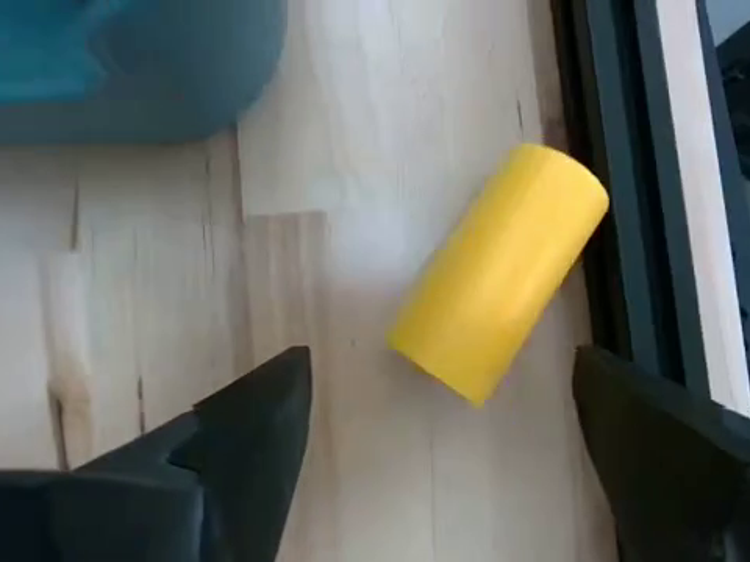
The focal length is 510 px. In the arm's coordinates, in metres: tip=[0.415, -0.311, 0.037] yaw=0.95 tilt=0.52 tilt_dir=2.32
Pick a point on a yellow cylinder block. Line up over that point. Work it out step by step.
Yellow cylinder block: pixel (499, 272)
Going straight down, the gripper lands at: (440, 372)
Offset right in the picture ≈ 0.013 m
Offset up in the picture ≈ 0.022 m
Picture right, in the arm's axes = (cos(yaw), sin(yaw)) = (cos(0.95), sin(0.95)) = (0.582, 0.813)
Picture up, in the arm's axes = (-sin(yaw), cos(yaw)) = (-0.813, 0.582)
Move = offset right × picture right + offset up × picture up = 0.013 × (0.582, 0.813) + 0.022 × (-0.813, 0.582) = (-0.010, 0.023) m
New position = tip + move = (0.415, -0.311) + (-0.010, 0.023) = (0.405, -0.288) m
Distance to move = √((-0.010)² + 0.023²) = 0.025 m
Lined up before the move (within 0.02 m)? 0.025 ≥ 0.02, so no
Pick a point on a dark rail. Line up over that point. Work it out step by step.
Dark rail: pixel (632, 203)
Going straight down, the gripper lands at: (440, 372)
Offset right in the picture ≈ 0.051 m
Offset up in the picture ≈ 0.041 m
Picture right, in the arm's axes = (cos(yaw), sin(yaw)) = (cos(0.95), sin(0.95)) = (0.582, 0.813)
Picture up, in the arm's axes = (-sin(yaw), cos(yaw)) = (-0.813, 0.582)
Move = offset right × picture right + offset up × picture up = 0.051 × (0.582, 0.813) + 0.041 × (-0.813, 0.582) = (-0.004, 0.065) m
New position = tip + move = (0.415, -0.311) + (-0.004, 0.065) = (0.411, -0.246) m
Distance to move = √((-0.004)² + 0.065²) = 0.065 m
Lined up before the move (within 0.02 m)? 0.065 ≥ 0.02, so no
